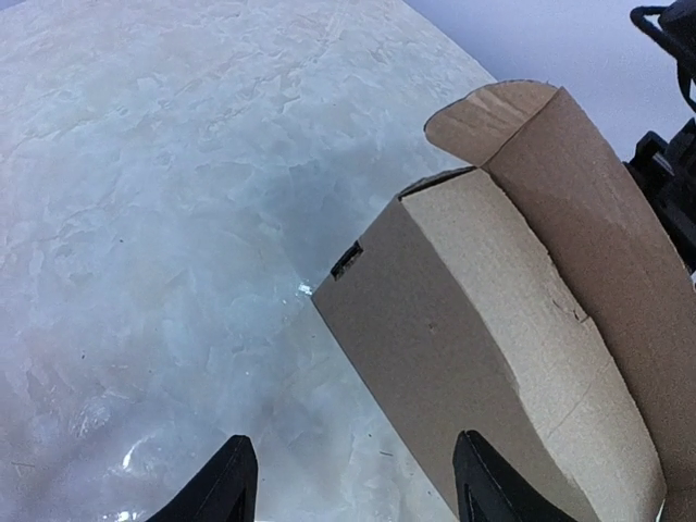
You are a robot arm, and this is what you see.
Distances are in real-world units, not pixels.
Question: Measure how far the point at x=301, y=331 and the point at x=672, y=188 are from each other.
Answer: I get 0.218 metres.

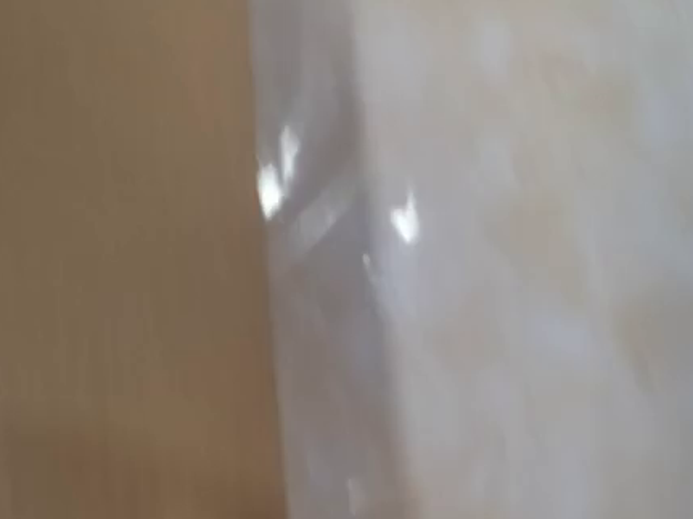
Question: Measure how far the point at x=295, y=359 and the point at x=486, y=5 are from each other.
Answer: I get 0.107 metres.

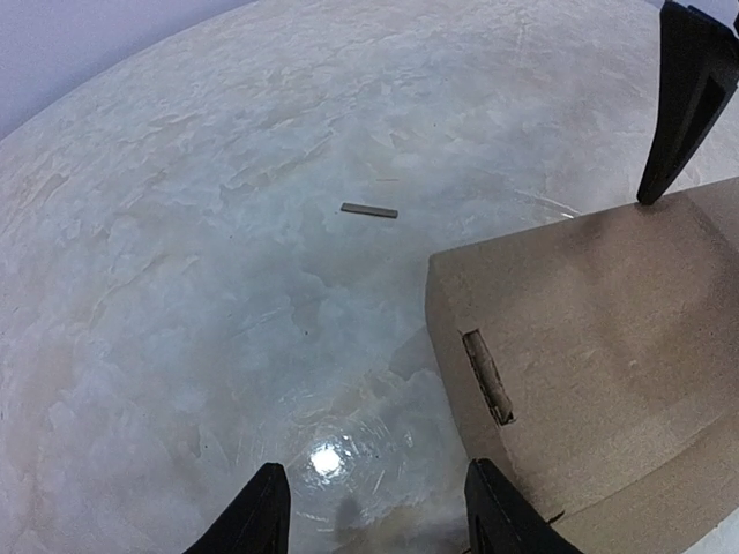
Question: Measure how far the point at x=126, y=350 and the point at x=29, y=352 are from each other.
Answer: I get 0.080 metres.

